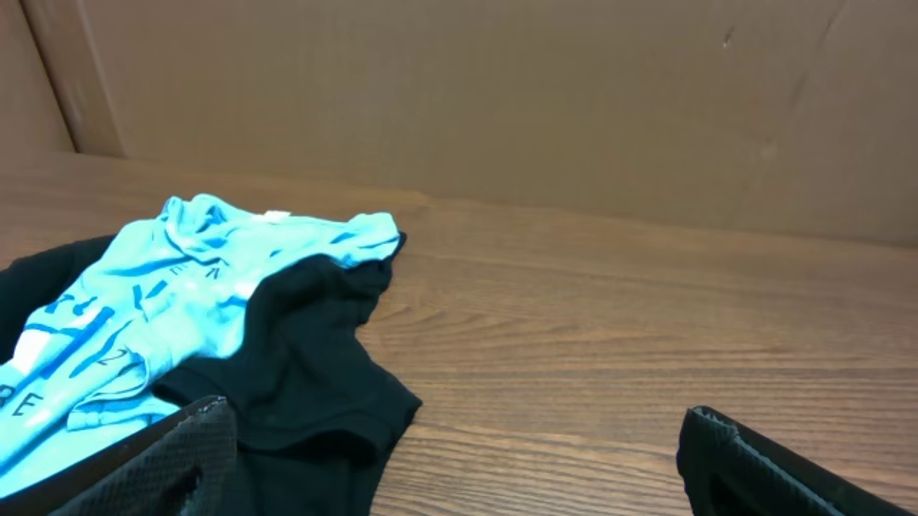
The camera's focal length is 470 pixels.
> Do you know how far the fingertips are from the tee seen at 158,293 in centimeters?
Approximately 32.6 cm.
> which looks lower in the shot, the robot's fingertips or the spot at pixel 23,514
The spot at pixel 23,514.
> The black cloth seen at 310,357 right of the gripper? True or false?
False.
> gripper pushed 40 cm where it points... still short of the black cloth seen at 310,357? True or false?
False.
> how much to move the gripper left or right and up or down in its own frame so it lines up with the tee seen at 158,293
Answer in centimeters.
Left 22.0 cm, down 9.8 cm.
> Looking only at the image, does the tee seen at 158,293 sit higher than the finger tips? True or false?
True.
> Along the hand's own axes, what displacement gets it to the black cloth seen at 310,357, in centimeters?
Left 9.9 cm, down 12.2 cm, forward 17.7 cm.
